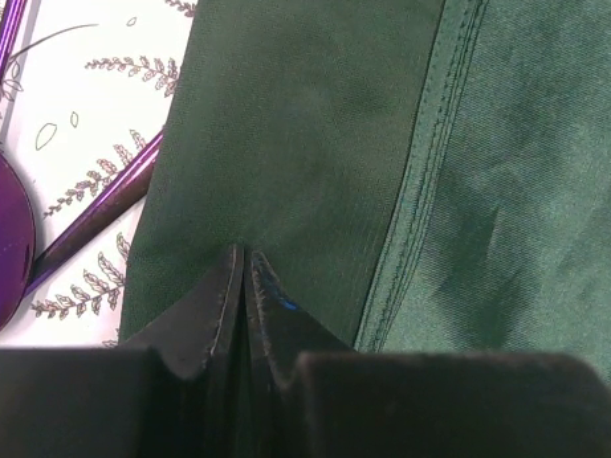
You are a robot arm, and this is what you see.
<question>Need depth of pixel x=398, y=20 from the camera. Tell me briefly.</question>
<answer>Estimated at 0.144 m.</answer>
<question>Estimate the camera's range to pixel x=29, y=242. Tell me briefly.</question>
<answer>0.132 m or so.</answer>
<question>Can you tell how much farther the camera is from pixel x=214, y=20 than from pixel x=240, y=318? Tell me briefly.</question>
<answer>Pixel x=214, y=20 is farther by 0.036 m.</answer>
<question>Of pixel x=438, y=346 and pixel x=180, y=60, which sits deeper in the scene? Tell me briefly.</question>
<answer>My answer is pixel x=438, y=346.</answer>
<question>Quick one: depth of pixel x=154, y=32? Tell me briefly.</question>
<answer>That's 0.135 m.</answer>
